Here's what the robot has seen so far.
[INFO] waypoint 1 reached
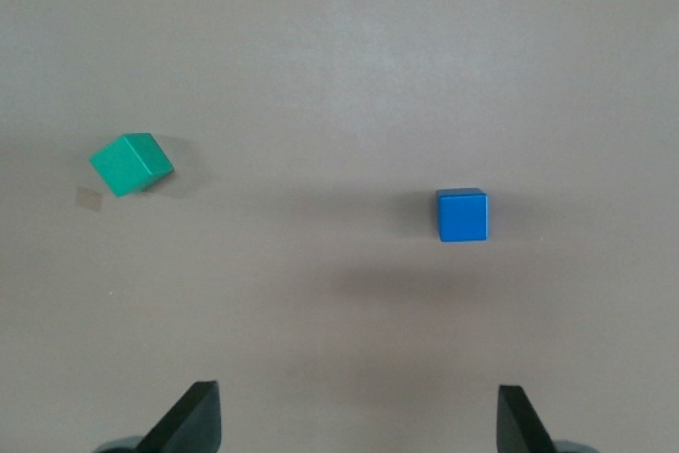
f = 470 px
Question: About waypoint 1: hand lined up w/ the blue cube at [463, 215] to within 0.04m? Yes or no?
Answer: No

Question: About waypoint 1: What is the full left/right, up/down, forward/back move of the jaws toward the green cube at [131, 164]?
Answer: Left 0.258m; up 0.083m; forward 0.337m

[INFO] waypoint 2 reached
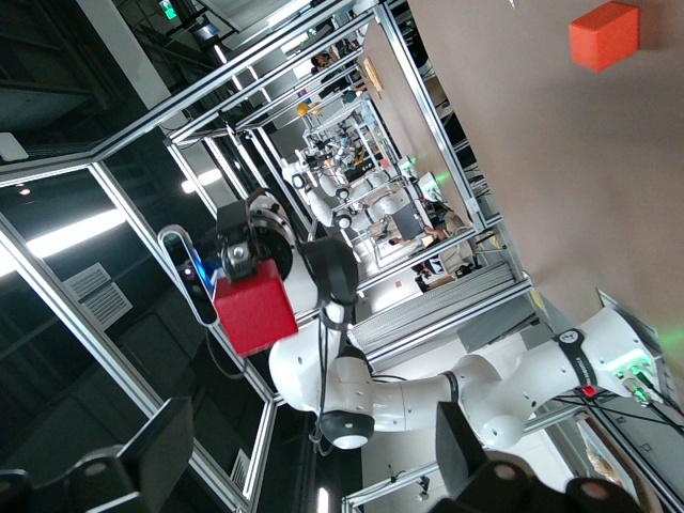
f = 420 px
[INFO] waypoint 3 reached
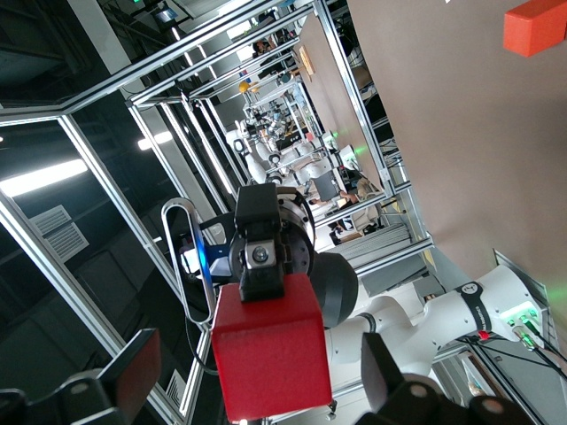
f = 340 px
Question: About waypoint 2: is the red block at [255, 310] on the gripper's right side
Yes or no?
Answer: No

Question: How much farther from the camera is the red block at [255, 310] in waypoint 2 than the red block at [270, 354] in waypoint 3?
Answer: 0.241m

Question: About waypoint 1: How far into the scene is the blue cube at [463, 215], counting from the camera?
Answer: 0.492m

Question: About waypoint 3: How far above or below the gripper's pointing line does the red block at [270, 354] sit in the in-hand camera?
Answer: Down 0.006m

